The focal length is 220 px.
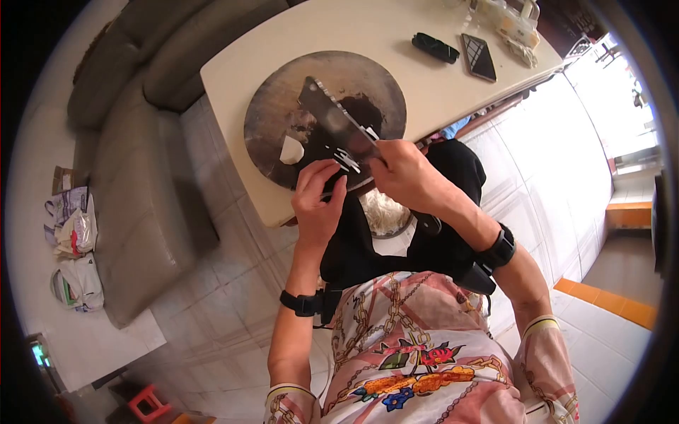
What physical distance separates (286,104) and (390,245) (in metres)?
0.630

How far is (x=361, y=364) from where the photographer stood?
0.712ft

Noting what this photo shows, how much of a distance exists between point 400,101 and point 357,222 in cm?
33.9

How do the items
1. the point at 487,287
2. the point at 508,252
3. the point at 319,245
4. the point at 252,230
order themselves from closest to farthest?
the point at 508,252 < the point at 487,287 < the point at 319,245 < the point at 252,230

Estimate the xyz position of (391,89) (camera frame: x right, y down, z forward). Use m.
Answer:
(0.097, -0.244, 0.333)

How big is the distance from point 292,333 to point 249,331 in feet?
2.754

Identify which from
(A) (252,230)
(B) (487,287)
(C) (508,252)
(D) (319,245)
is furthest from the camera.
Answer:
(A) (252,230)

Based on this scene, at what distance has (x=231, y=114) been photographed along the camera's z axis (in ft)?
2.895

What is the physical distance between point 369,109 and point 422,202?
22.0cm

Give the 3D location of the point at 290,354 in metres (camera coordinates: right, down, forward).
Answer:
(-0.076, 0.208, 0.297)

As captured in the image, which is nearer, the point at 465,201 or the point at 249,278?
the point at 465,201

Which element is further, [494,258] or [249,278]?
[249,278]

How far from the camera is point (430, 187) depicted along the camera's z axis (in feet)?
0.693

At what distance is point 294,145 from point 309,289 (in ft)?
0.761

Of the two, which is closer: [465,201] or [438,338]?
[465,201]

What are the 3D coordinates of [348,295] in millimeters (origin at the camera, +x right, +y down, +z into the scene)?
(23, 150, 434)

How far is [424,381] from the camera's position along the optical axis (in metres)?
0.177

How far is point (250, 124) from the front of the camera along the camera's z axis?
377mm

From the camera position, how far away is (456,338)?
8.86 inches

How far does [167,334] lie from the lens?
1092 mm

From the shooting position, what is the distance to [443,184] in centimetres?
21.3

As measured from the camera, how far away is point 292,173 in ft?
1.188

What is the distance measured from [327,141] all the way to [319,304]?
10.85 inches
